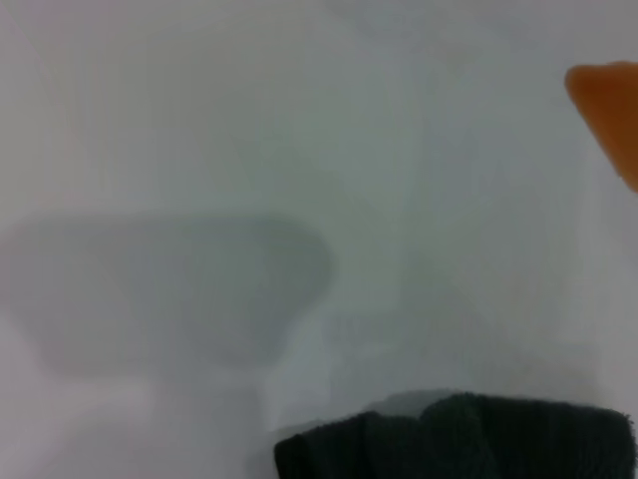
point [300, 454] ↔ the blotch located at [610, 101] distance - 175 mm
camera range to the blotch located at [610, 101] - 236 mm
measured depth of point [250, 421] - 192 mm
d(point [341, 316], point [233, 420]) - 48 mm
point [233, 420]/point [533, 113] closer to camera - point [233, 420]
